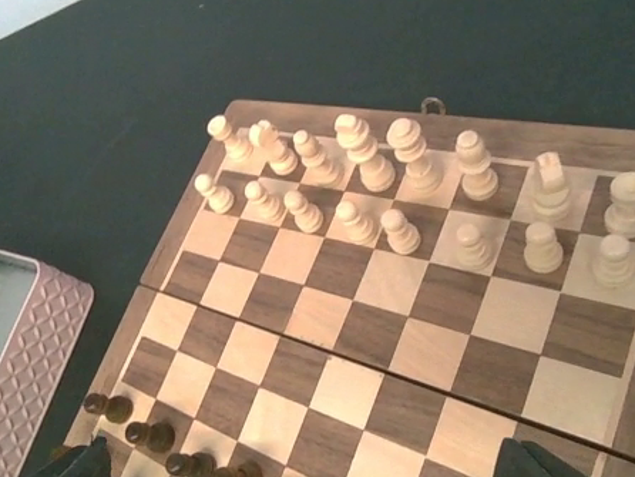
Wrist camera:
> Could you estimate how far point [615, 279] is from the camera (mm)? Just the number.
233
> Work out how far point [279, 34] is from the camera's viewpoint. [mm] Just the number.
439
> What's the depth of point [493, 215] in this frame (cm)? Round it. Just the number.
28
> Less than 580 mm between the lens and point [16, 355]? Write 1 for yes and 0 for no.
1
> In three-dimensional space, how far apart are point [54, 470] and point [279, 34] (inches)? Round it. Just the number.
16
